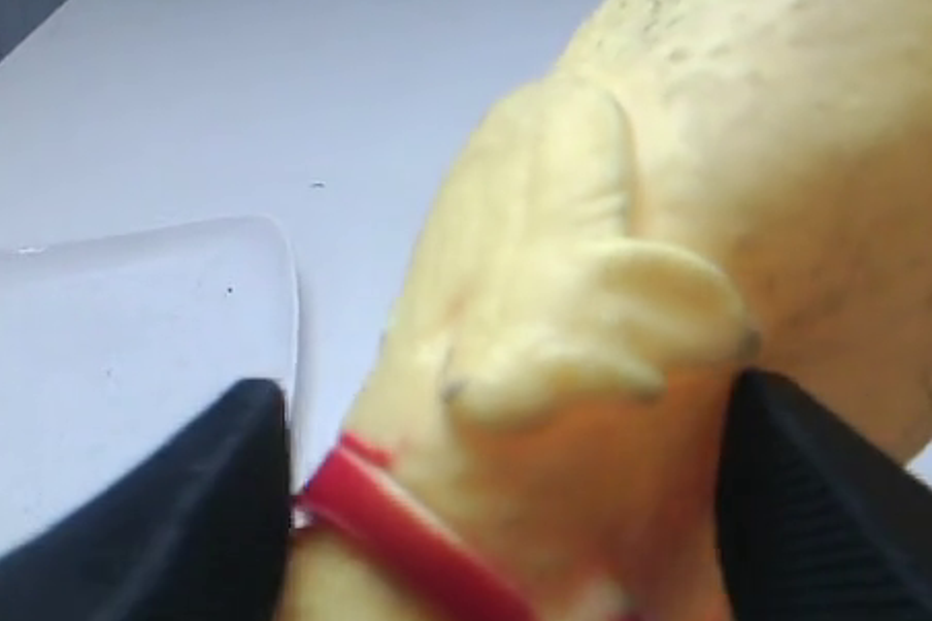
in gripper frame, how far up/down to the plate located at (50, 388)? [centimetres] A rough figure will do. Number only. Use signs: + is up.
-17
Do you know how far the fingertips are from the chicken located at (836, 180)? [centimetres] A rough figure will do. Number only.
5
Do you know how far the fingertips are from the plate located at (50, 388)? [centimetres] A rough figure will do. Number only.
42
